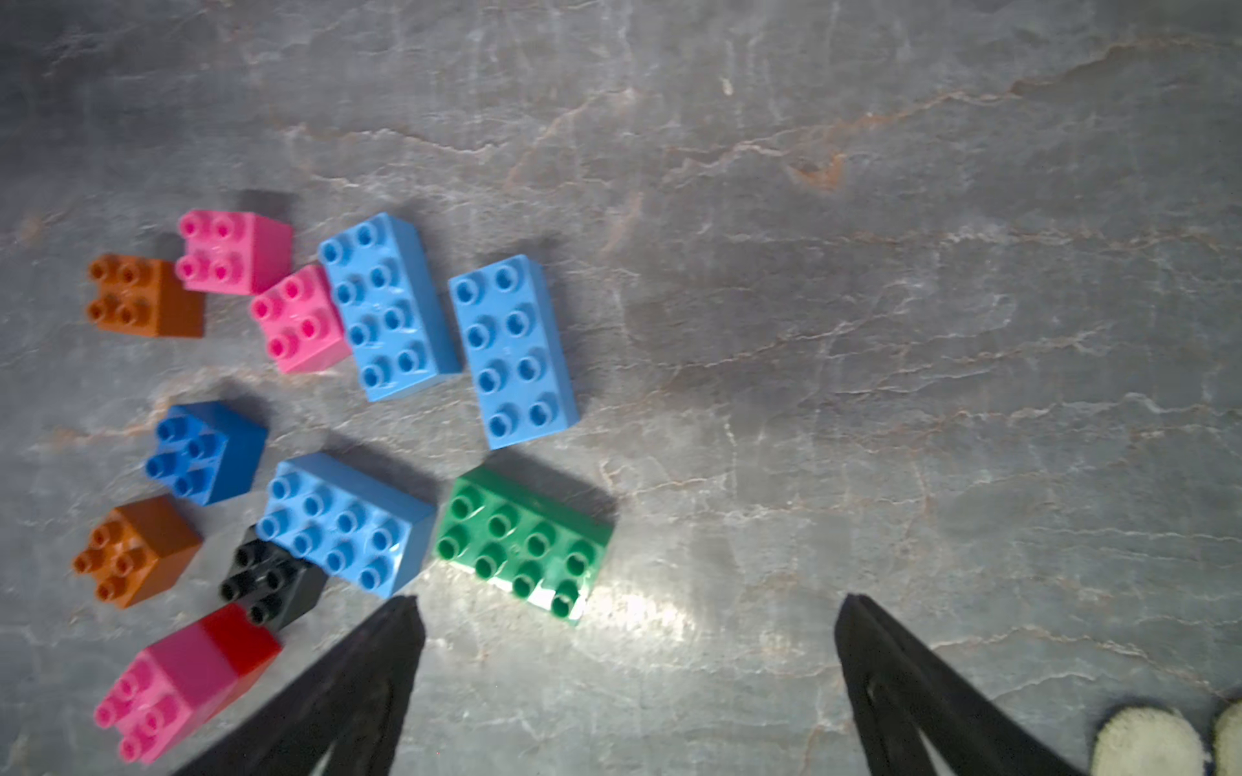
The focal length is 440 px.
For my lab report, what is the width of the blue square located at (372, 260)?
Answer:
About 3.7 cm.
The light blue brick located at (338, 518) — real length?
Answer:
About 6.7 cm.
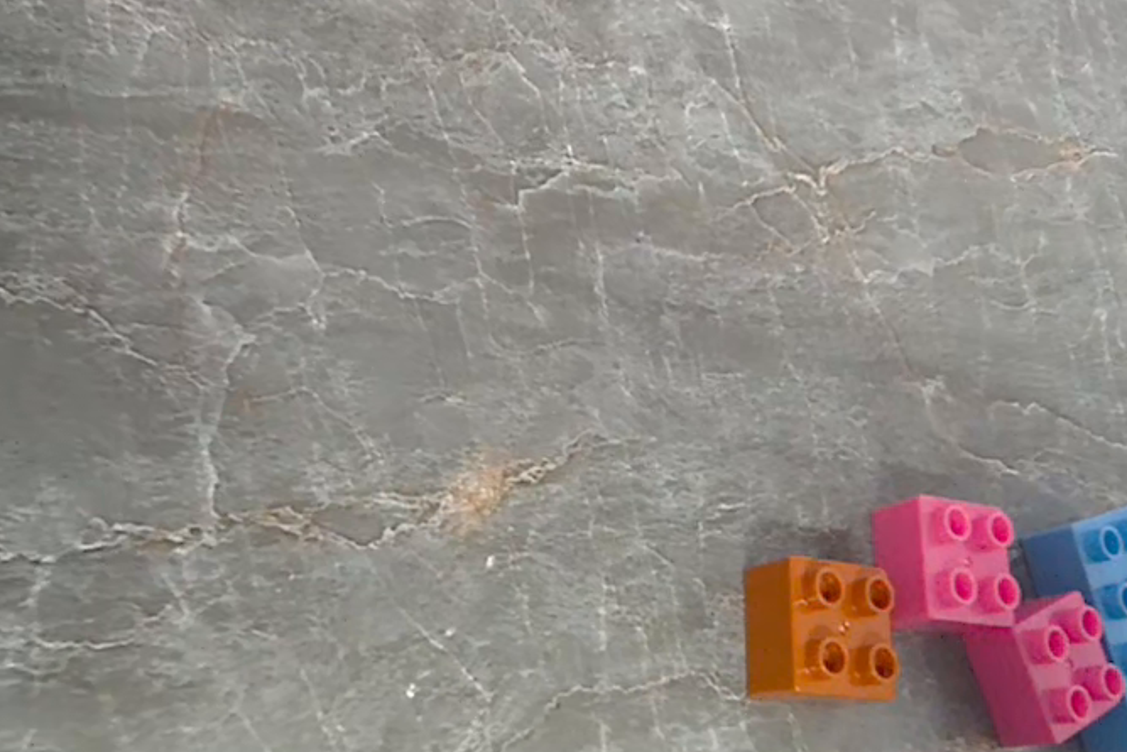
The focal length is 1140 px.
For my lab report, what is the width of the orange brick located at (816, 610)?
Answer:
About 3.8 cm.
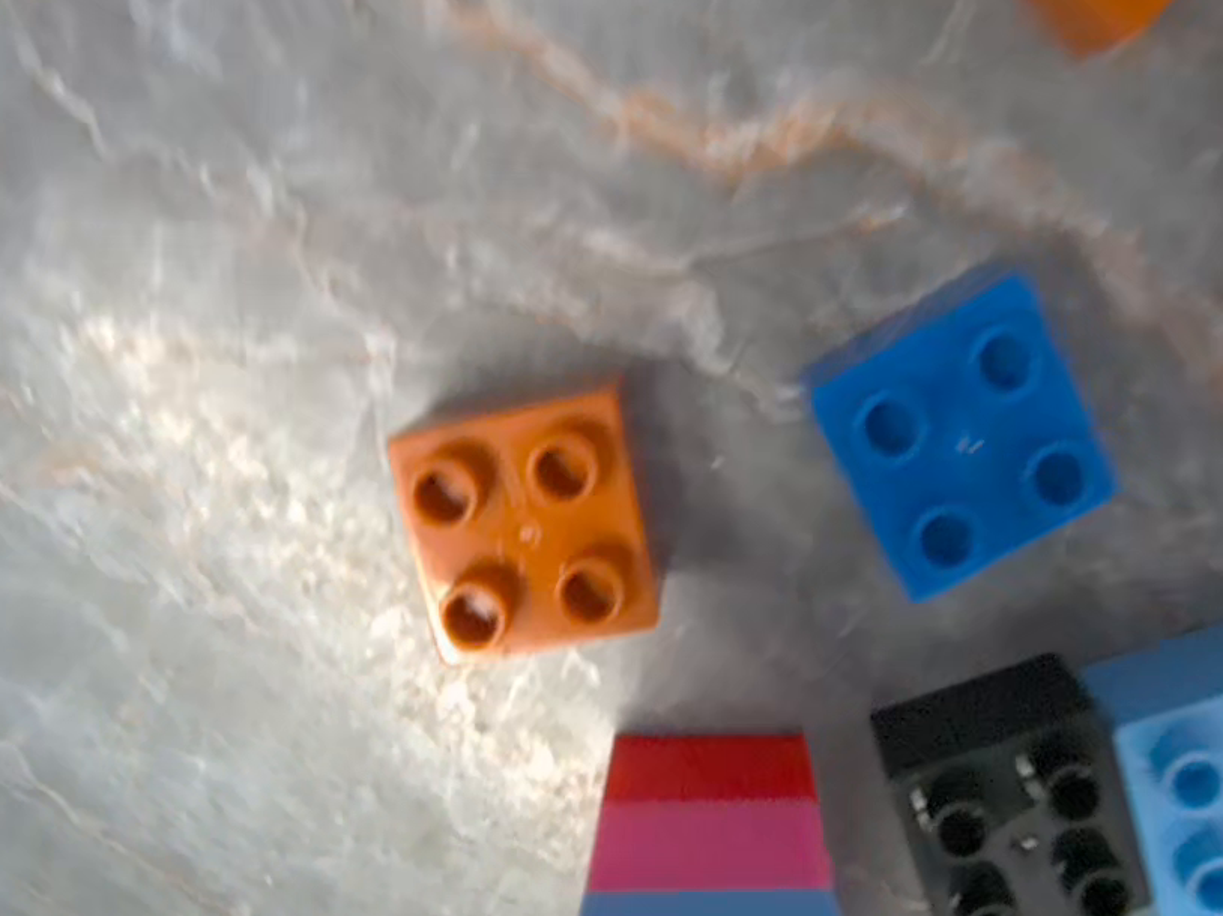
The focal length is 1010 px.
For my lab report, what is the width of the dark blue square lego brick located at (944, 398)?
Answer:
About 3.1 cm.
